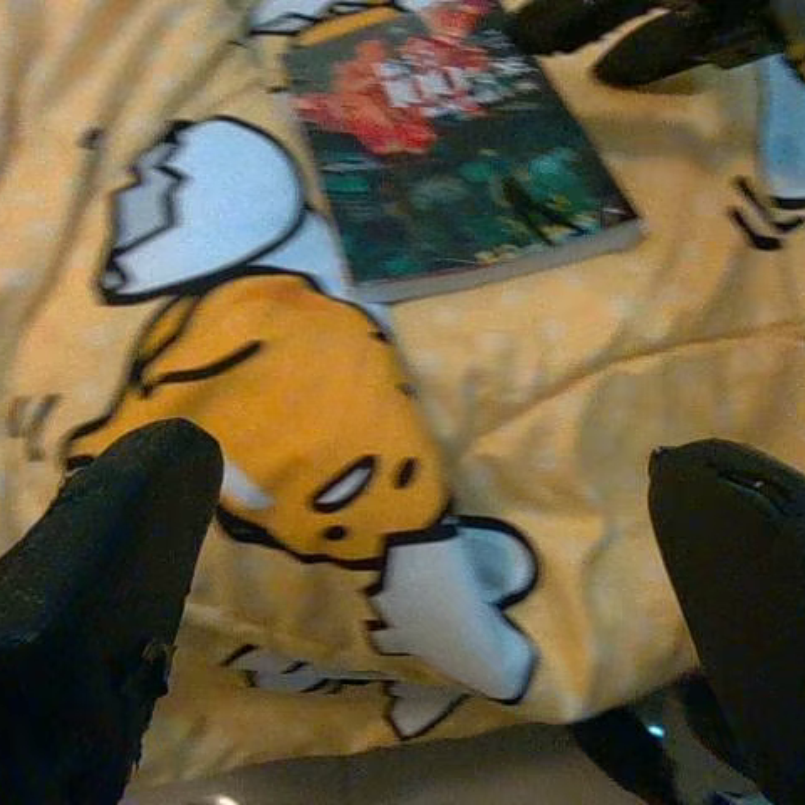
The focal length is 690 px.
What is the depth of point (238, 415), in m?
0.271
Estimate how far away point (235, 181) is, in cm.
33.1
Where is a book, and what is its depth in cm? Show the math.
Position in the image: (462, 180)
Opposite edges: (323, 186), (565, 107)
Size in the image = √((565 − 323)² + (186 − 107)²) = 255 px
Real size ≈ 13.4 cm
Depth = focal length × real size / size in the image = 690 × 13.4 / 255 = 36.3 cm
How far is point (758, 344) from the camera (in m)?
0.329
